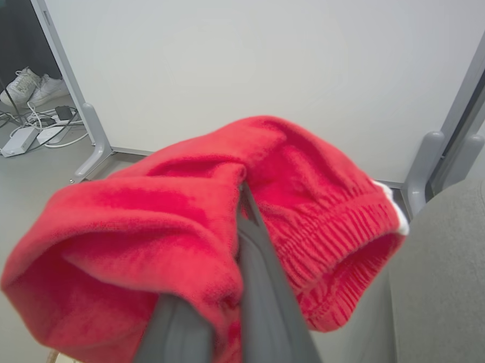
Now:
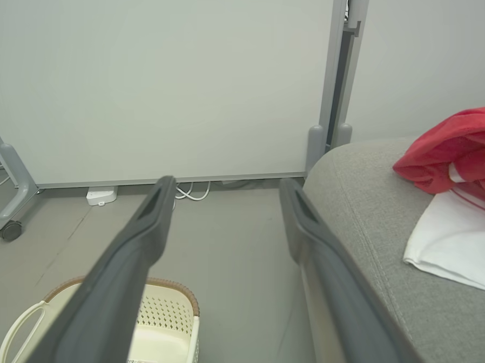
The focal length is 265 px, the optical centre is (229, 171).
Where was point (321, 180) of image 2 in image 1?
[460, 221]
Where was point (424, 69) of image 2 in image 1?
out of view
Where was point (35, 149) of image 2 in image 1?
[114, 113]
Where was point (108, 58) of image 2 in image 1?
[199, 23]
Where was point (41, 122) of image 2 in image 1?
[122, 86]
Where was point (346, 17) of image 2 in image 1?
out of view
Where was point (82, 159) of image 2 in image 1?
[156, 129]
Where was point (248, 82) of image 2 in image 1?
[360, 66]
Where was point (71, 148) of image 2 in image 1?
[147, 117]
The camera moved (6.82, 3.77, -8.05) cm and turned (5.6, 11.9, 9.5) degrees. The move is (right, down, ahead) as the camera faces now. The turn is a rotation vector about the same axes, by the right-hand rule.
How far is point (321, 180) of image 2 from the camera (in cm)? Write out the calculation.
Match in image 1: (460, 221)
Lens distortion: too large to triangulate
Estimated depth ≈ 43.6 cm
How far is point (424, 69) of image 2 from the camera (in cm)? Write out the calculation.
Match in image 1: out of view, so can't triangulate
Estimated depth ≈ 64.5 cm
